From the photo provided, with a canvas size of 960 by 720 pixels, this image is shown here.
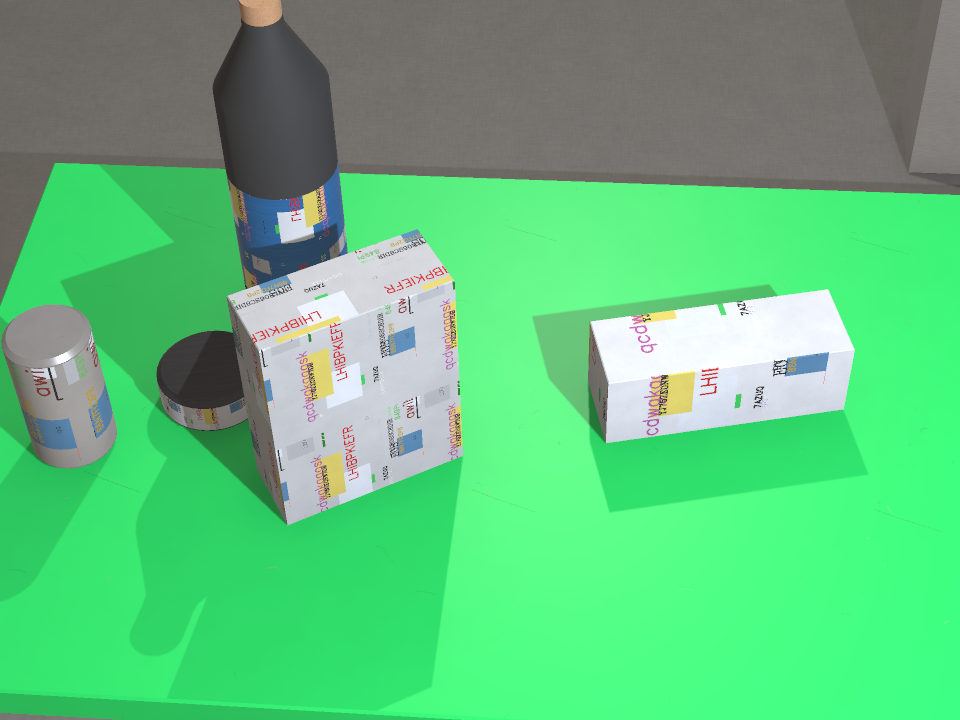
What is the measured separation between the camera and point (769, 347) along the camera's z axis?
1352 millimetres

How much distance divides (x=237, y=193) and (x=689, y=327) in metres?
0.37

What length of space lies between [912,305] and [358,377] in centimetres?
50.3

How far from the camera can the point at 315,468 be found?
1302 millimetres

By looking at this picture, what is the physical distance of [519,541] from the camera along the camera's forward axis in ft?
4.32

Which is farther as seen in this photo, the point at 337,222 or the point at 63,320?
the point at 337,222

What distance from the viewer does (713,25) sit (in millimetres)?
2793

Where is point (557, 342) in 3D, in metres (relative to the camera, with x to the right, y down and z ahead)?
(0.064, -0.014, 1.458)

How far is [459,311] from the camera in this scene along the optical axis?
1.49 m

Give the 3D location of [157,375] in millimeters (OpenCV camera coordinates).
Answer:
(-256, 12, 1398)

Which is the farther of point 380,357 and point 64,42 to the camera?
point 64,42

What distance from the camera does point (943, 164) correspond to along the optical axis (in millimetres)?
2516

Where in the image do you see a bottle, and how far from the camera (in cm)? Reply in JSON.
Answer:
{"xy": [278, 148], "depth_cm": 131.8}

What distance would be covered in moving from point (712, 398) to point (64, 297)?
0.56 meters

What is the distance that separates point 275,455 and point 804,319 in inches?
16.69

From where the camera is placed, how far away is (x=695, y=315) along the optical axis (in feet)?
4.52

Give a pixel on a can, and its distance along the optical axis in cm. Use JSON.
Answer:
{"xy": [202, 382], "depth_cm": 138.8}

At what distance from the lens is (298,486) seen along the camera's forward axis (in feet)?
4.29

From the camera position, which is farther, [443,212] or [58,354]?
[443,212]
